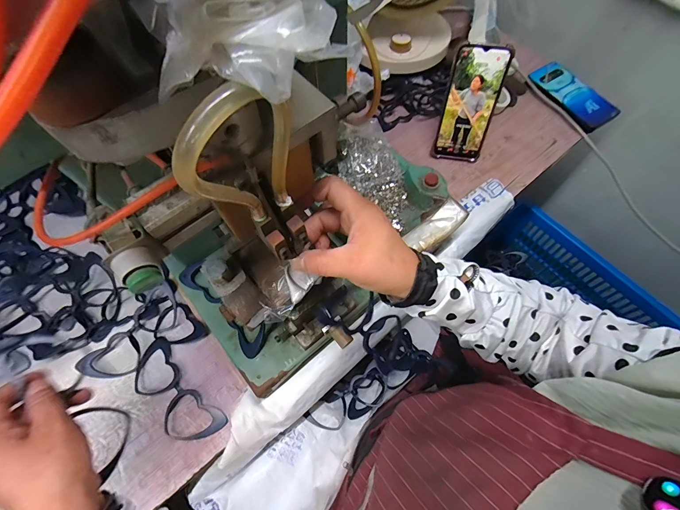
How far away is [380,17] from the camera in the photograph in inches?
23.11

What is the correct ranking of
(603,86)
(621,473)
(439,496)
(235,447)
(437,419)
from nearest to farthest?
1. (621,473)
2. (439,496)
3. (437,419)
4. (235,447)
5. (603,86)

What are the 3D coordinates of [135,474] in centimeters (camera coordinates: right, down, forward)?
(-24.6, 26.5, 39.6)

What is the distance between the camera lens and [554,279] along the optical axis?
3.343 feet

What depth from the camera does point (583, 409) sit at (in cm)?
24.0

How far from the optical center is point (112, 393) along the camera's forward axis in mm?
428

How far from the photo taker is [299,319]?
0.369 metres

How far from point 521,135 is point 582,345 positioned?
447 mm

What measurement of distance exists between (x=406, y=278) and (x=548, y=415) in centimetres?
14.3

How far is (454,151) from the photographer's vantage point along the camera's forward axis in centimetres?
55.9

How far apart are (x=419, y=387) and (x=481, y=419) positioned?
284mm

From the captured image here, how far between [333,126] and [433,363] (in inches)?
18.42

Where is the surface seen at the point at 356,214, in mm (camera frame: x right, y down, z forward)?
(13, -31, 255)

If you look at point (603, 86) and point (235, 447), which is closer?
point (235, 447)

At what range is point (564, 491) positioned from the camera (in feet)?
0.656

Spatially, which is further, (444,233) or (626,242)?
(626,242)

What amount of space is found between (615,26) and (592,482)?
3.137ft

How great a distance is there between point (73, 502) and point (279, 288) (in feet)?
0.661

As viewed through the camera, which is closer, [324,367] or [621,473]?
[621,473]

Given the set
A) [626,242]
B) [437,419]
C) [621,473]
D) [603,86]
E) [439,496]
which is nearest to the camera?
[621,473]

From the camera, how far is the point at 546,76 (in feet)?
2.067

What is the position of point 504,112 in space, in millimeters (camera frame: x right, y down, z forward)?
(303, -263, 608)

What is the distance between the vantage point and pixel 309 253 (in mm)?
263
